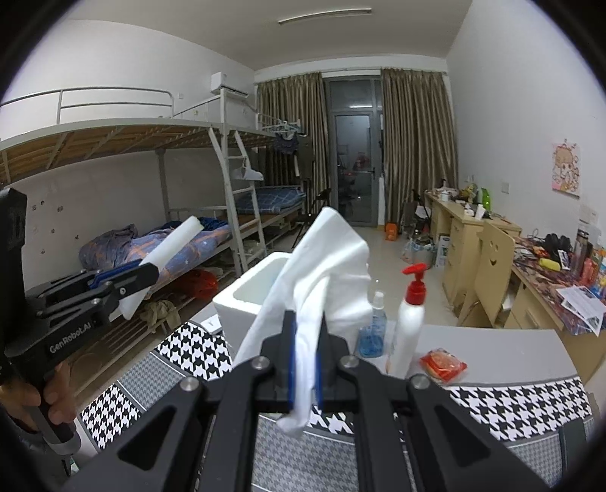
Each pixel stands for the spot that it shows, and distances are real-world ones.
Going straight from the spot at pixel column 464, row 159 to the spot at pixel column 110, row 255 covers 4.14 m.
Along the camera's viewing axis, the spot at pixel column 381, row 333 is 0.36 m out.
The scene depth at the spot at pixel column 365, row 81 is 2.94 m.
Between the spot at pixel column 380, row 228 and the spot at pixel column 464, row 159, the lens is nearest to the spot at pixel column 464, row 159.
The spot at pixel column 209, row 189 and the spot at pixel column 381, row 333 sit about 3.12 m from each other.
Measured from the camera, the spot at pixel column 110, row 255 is 1.33 m away.
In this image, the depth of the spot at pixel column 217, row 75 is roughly 2.38 m.
